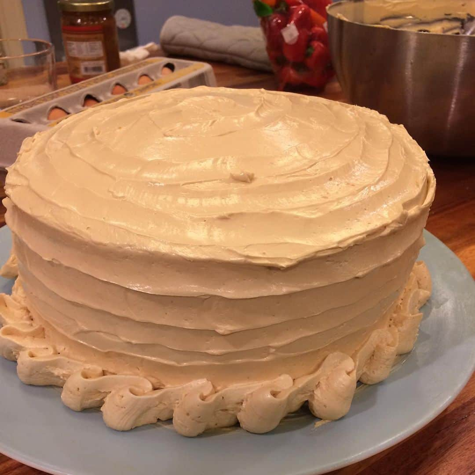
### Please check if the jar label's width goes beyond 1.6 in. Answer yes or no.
Yes.

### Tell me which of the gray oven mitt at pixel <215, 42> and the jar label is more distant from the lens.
The gray oven mitt.

